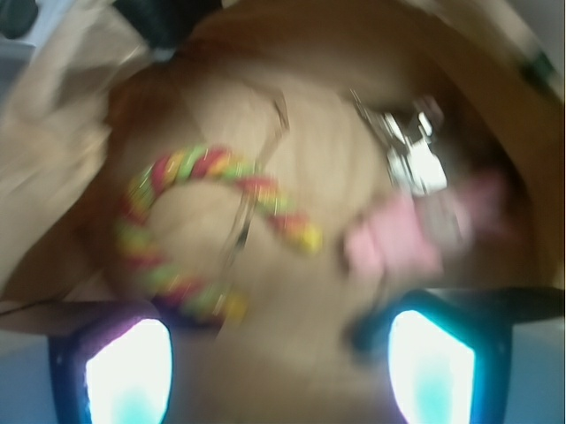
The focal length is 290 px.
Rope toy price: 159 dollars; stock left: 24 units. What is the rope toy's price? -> 159 dollars
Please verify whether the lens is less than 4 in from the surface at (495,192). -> No.
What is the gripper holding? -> Nothing
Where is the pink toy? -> It is inside the brown paper bag, to the right of the twisted rope.
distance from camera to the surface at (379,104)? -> 7.5 in.
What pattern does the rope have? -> It has twisted stripes of red, yellow and green.
